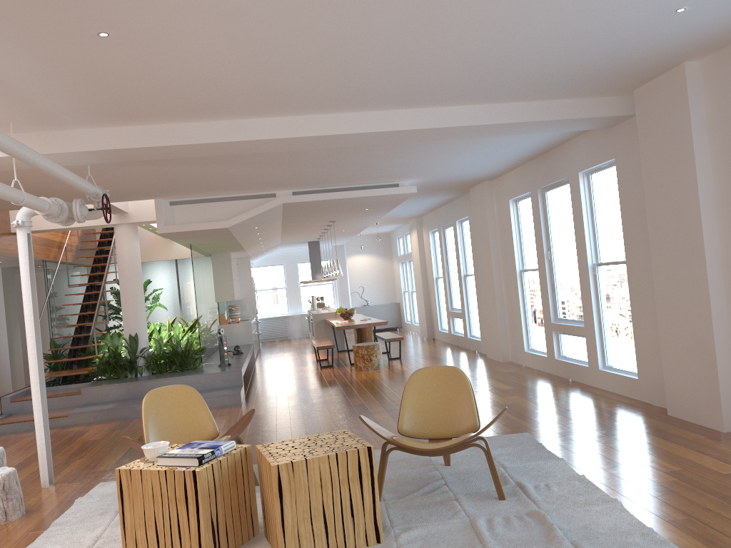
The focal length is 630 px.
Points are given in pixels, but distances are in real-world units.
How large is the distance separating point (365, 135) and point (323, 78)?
110 cm

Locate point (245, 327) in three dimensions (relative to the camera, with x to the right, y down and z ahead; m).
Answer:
(-2.44, 1.10, 12.91)

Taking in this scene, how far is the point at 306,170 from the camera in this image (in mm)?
7109

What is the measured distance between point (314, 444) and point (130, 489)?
100 cm

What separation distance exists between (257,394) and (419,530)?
5603mm

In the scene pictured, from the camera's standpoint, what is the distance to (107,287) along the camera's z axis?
43.3 ft

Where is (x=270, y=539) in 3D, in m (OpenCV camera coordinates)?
(-0.51, 1.43, 3.41)

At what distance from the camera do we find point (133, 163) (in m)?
5.89

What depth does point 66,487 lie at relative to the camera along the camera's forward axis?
5025 mm

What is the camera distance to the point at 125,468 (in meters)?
3.40

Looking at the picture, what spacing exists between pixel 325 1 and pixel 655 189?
3431mm

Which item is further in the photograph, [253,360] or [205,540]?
[253,360]

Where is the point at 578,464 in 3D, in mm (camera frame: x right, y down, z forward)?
(1454, 1303, 4321)

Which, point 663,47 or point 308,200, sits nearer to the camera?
point 663,47

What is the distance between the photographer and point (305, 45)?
370 centimetres

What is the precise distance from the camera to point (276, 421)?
22.2 feet

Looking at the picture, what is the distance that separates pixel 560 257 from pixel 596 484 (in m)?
4.10

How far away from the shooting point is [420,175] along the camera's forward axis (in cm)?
831

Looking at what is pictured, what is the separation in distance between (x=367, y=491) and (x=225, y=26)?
2.56m

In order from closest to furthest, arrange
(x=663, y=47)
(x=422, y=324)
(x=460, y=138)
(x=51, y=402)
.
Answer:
(x=663, y=47) < (x=460, y=138) < (x=51, y=402) < (x=422, y=324)

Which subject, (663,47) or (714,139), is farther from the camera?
(714,139)

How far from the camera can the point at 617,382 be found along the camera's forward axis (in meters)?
6.44

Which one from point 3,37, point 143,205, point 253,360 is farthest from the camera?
point 253,360
